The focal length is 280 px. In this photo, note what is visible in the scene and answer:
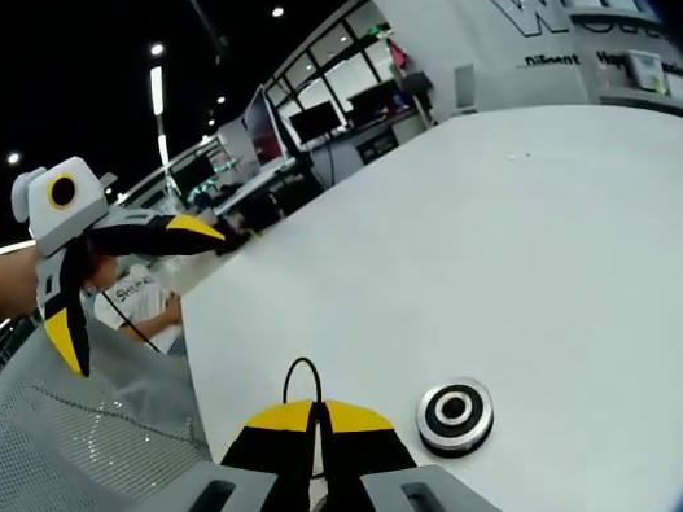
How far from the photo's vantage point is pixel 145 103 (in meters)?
2.507

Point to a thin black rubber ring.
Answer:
[289,386]

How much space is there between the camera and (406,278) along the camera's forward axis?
10.41 inches

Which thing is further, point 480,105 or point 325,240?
point 480,105

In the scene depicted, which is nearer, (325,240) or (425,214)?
(425,214)

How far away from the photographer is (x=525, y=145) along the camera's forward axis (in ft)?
1.396

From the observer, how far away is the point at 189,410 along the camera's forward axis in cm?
23.7

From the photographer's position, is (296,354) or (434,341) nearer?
(434,341)

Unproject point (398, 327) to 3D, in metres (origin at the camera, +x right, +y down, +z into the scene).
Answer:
(0.047, 0.057, 0.214)

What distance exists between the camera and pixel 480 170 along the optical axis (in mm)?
414

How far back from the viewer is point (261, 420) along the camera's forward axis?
0.077 metres

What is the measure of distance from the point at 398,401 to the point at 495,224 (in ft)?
0.707

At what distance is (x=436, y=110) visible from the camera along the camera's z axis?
87.49 inches

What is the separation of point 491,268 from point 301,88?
5015 millimetres

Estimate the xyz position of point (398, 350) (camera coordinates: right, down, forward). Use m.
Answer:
(0.043, 0.070, 0.193)

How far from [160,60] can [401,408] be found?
137.78 inches

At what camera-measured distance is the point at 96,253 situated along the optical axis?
17.6 centimetres

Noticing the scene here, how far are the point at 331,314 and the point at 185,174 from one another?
3798 mm
